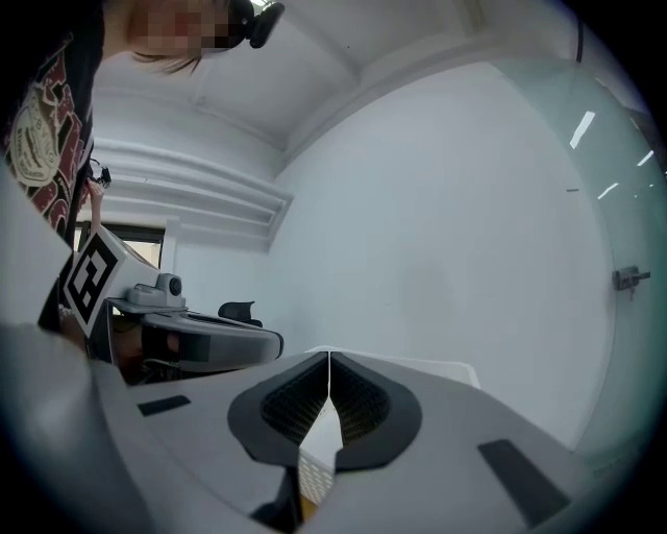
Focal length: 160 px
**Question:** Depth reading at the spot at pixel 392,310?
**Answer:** 0.793 metres

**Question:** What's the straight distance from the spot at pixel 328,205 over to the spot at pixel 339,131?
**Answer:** 0.712 metres

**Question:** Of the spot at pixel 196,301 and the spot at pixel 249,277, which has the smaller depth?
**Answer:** the spot at pixel 196,301

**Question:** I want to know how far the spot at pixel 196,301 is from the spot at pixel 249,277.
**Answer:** 0.561 metres

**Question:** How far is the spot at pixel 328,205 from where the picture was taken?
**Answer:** 1.128 metres

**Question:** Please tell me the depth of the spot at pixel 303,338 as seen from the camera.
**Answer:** 1.246 metres

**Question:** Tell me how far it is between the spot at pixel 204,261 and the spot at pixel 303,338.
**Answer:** 1.130 metres

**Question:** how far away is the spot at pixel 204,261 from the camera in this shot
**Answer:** 1.211 metres

